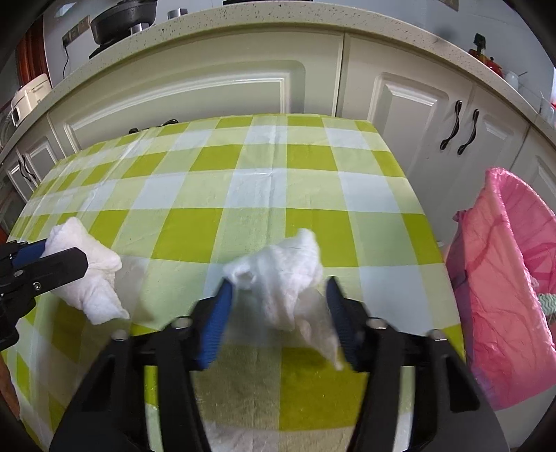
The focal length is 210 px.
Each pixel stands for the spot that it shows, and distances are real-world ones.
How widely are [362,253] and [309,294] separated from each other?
0.246 feet

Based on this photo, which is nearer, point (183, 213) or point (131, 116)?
point (183, 213)

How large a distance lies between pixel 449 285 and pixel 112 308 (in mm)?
253

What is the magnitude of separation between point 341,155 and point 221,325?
232 mm

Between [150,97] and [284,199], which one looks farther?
[150,97]

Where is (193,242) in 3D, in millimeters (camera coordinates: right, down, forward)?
(-71, 10, 169)

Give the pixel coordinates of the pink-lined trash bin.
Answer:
[504,289]

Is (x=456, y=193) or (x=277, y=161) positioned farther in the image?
(x=456, y=193)

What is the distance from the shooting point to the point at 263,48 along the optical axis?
24.9 centimetres

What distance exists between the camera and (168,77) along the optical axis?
0.908ft

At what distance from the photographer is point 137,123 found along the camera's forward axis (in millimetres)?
345

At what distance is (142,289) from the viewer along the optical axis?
14.1 cm

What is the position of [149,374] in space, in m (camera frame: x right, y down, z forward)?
(-0.088, 0.099, 0.101)

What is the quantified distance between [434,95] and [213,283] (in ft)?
1.57

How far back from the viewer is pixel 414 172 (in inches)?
16.89

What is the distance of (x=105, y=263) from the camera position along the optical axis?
0.11 meters

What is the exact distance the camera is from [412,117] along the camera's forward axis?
32.2 centimetres

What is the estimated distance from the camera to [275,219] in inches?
7.19
